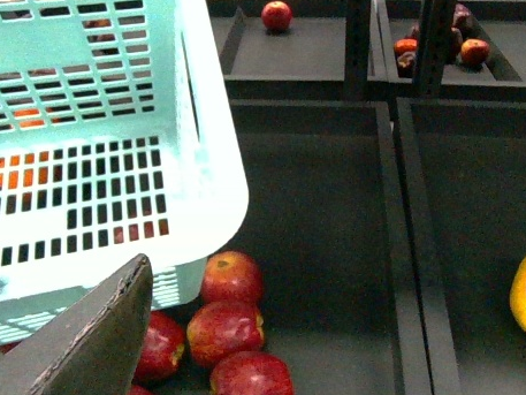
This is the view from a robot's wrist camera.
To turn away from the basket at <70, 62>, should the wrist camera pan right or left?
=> Right.
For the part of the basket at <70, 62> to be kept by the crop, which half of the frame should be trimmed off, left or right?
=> Right.
